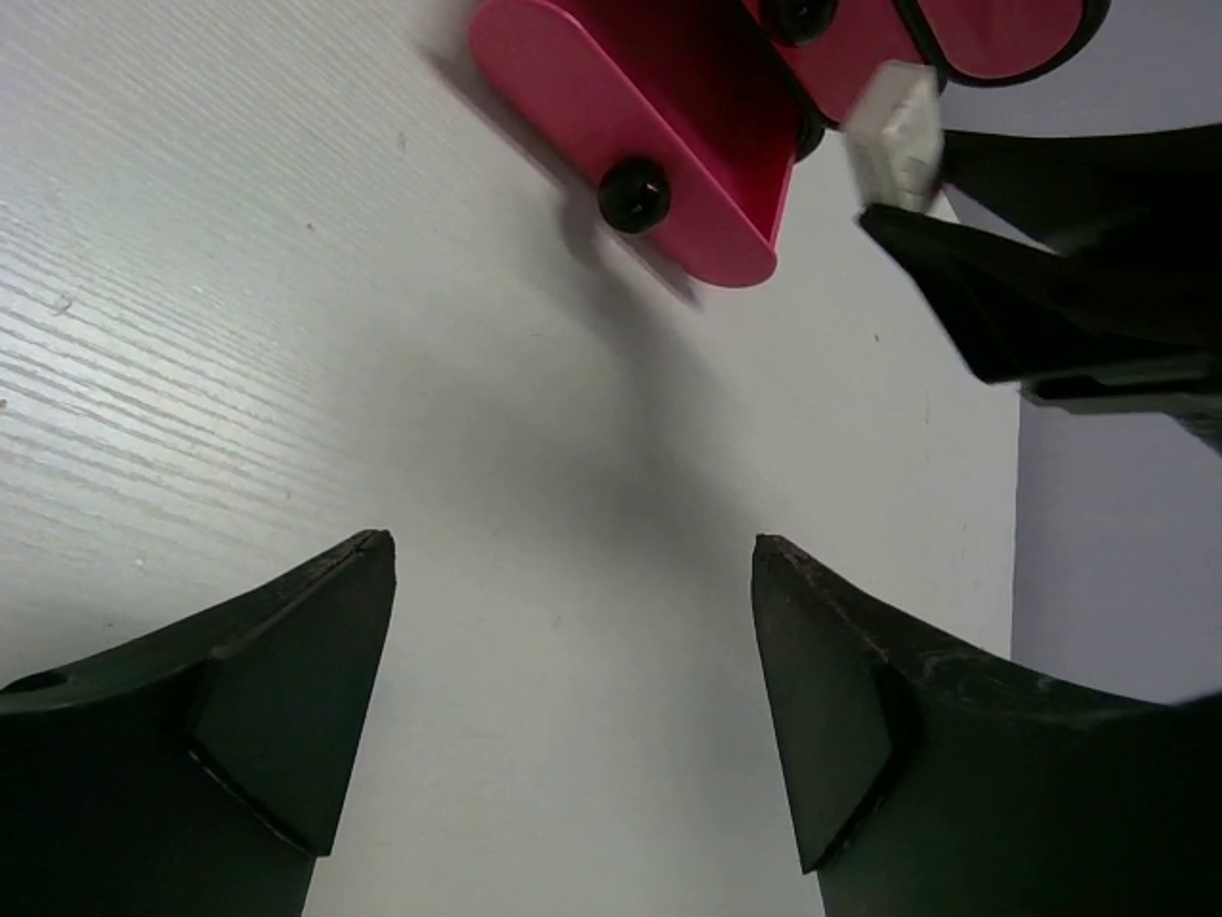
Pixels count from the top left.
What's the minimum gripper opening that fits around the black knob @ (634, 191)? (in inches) 1.2
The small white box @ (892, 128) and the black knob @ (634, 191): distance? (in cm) 10.4
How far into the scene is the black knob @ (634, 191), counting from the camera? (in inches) 11.9
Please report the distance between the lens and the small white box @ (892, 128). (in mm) 234
